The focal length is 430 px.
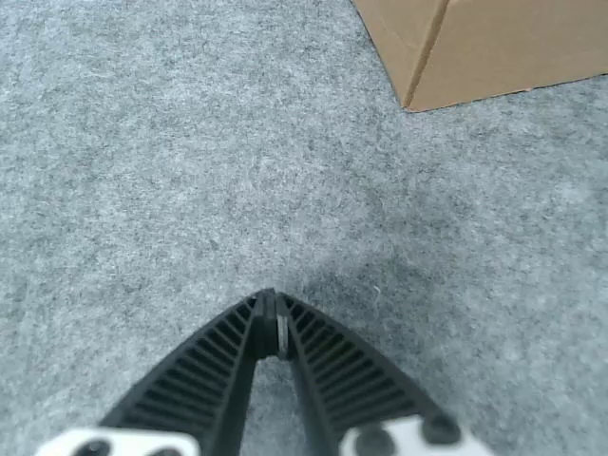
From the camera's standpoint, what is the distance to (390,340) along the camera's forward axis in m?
0.17

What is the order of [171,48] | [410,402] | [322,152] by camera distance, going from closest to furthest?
[410,402]
[322,152]
[171,48]

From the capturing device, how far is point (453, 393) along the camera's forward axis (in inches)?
6.28

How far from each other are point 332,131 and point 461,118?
65 millimetres

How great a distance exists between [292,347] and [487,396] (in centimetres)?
9.3

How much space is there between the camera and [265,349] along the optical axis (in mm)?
118

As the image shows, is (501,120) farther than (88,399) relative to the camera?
Yes

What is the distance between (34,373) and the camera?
0.16 m

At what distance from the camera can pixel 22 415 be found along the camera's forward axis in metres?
0.15

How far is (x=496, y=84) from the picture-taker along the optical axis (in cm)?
21.7

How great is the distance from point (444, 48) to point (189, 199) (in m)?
0.13

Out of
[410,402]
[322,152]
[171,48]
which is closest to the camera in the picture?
[410,402]

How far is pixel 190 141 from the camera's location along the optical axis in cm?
19.9

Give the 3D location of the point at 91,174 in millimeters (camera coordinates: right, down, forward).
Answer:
(-93, -24, 189)

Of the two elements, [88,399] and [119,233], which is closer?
[88,399]

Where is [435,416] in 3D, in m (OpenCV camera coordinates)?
(0.024, 0.034, 0.077)

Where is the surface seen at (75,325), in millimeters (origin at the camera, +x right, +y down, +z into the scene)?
(-86, 37, 163)

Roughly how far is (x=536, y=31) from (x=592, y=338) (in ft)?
0.42

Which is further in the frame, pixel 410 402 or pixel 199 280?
pixel 199 280

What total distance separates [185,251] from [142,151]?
5.3 centimetres

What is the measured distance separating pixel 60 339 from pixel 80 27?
162 mm

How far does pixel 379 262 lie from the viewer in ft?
0.59

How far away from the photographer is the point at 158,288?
171 millimetres
